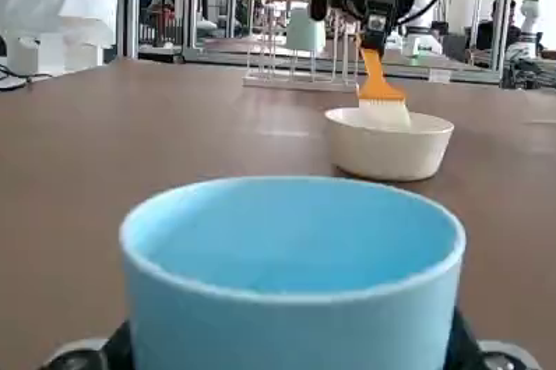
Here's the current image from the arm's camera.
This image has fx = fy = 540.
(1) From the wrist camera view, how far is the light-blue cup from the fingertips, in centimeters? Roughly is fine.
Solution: 8
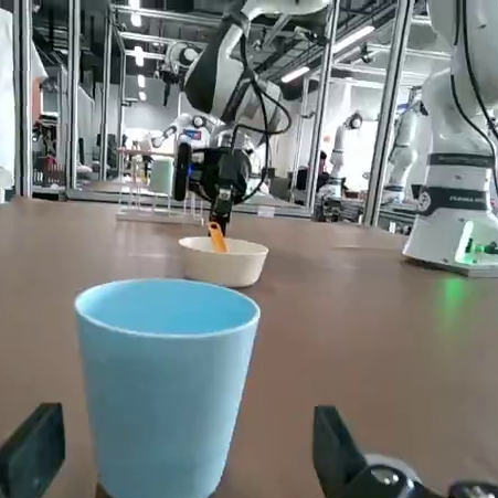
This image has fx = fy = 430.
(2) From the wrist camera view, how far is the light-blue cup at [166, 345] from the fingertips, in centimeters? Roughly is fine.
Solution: 3
